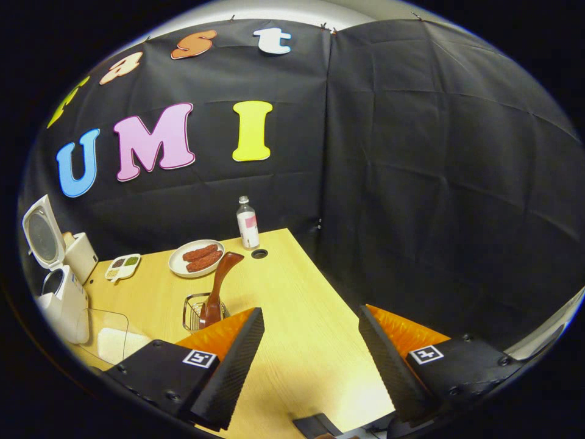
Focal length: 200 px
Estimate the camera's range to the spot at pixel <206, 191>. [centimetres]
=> ~75.3 centimetres.
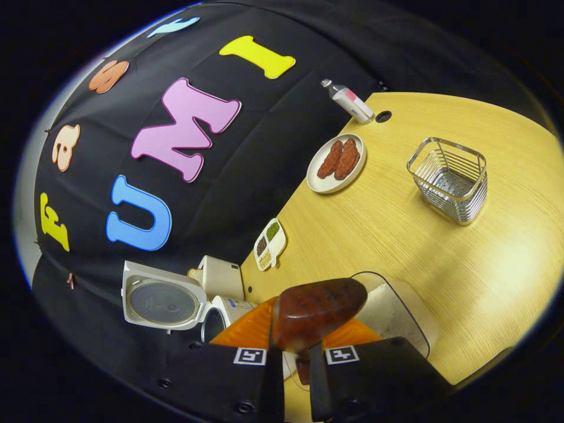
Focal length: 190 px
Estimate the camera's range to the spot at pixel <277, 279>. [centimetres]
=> ~51.5 centimetres.
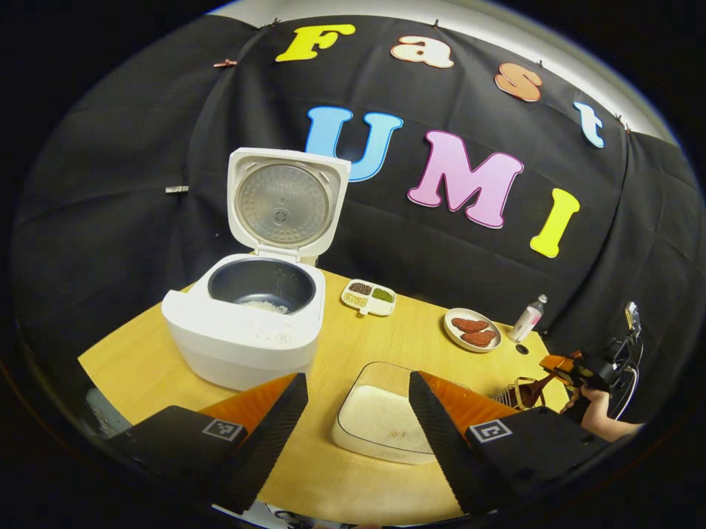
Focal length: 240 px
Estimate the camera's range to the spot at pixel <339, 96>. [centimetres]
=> ~62.1 centimetres.
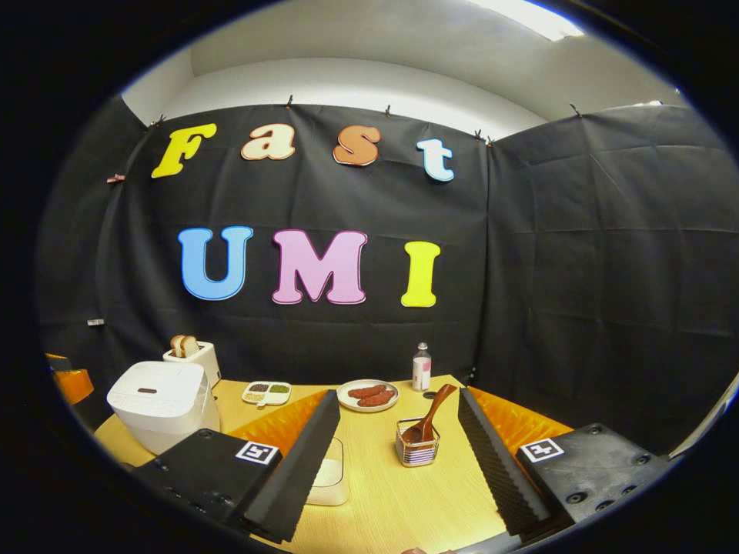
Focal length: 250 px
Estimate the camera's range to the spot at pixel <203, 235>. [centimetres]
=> ~81.1 centimetres.
